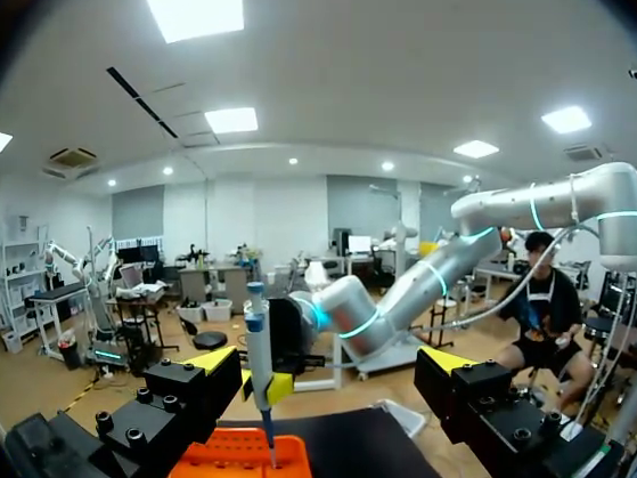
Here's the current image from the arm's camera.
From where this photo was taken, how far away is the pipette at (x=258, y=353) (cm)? 21.4 cm.
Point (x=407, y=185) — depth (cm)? 563.4 cm.
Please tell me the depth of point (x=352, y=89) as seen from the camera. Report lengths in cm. 210.7 cm.
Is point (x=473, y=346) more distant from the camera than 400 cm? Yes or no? No.
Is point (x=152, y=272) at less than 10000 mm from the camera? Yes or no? Yes.
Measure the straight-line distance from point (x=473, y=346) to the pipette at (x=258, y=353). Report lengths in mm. 2707 mm.
